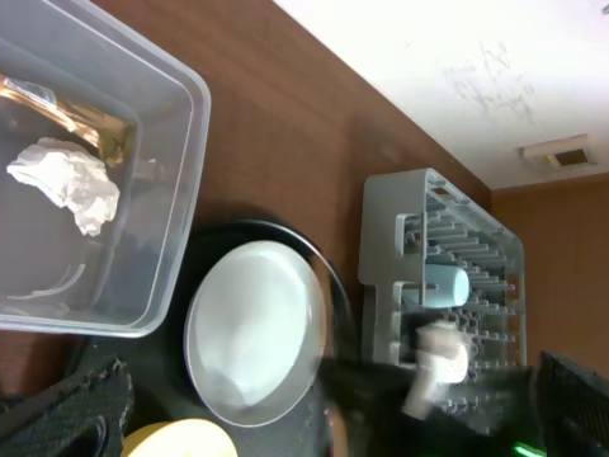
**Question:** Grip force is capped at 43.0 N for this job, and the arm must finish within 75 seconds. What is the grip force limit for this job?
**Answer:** 43.0 N

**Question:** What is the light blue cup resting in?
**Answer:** Rack

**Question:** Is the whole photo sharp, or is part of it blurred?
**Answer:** Partly blurred near the bottom

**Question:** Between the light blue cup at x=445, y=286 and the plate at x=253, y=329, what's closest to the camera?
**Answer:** The plate, I think.

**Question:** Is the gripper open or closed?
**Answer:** The gripper is open.

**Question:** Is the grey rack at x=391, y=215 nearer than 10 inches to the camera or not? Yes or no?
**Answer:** no

